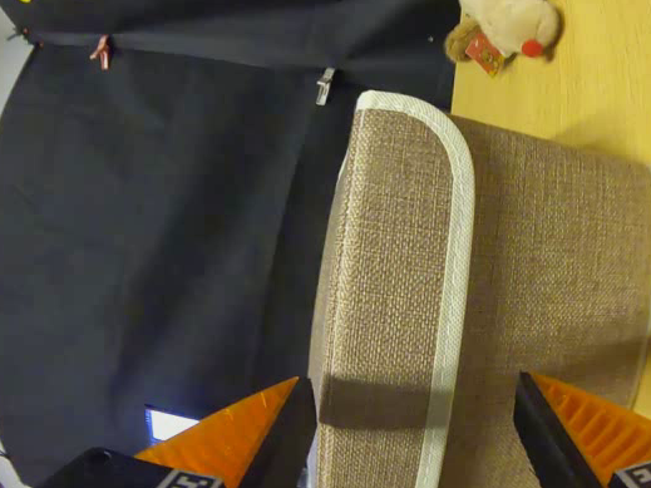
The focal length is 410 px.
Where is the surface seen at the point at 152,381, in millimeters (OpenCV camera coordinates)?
(-485, 421, 989)

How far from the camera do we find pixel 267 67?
1044 mm

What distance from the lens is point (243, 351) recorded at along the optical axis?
99.4 cm

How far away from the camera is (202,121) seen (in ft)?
3.43

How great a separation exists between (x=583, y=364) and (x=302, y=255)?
2.808ft

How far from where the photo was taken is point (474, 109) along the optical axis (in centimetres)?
51.3

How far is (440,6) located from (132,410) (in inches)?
56.10

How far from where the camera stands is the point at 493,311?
0.16 m

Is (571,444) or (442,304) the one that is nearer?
(571,444)

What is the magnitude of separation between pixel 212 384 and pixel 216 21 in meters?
1.10

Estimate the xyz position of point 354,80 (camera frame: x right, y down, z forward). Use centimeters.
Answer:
(6.0, -49.5, 101.6)

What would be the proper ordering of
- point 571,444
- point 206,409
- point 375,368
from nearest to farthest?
point 571,444 → point 375,368 → point 206,409

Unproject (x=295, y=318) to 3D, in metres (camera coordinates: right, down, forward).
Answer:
(-0.078, 0.206, 0.993)

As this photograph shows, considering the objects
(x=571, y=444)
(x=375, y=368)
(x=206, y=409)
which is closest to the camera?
(x=571, y=444)

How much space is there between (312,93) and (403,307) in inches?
39.76

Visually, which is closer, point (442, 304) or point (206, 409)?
point (442, 304)

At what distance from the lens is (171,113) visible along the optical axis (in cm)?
105.2

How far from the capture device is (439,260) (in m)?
0.15

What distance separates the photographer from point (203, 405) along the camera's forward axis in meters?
0.99

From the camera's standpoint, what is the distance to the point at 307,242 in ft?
3.30

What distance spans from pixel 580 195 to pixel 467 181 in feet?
0.22

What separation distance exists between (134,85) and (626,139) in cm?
125.3

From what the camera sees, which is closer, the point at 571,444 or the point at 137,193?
the point at 571,444
